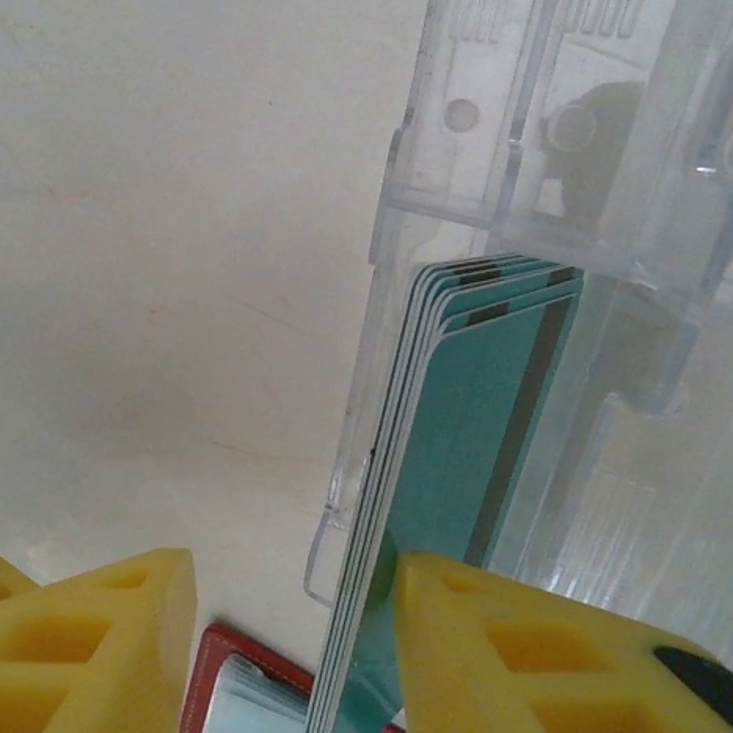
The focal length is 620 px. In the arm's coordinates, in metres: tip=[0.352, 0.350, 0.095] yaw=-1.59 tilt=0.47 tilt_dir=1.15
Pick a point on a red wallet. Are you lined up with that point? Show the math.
Red wallet: at (237, 667)
Spot straight below the gripper: (418, 409)
Gap right in the image ≈ -0.053 m
Gap up in the image ≈ -0.100 m
Image right, in the arm's axes = (cos(yaw), sin(yaw)) = (cos(-1.59), sin(-1.59)) = (-0.019, -1.000)
Image up, in the arm's axes = (-sin(yaw), cos(yaw)) = (1.000, -0.019)
Move = gap right × image right + gap up × image up = -0.053 × (-0.019, -1.000) + (-0.100) × (1.000, -0.019) = (-0.099, 0.055) m
New position = tip + move = (0.352, 0.350) + (-0.099, 0.055) = (0.253, 0.405) m
Distance to move = √((-0.099)² + 0.055²) = 0.113 m
Lined up (within 0.02 m)? 0.113 ≥ 0.02, so no
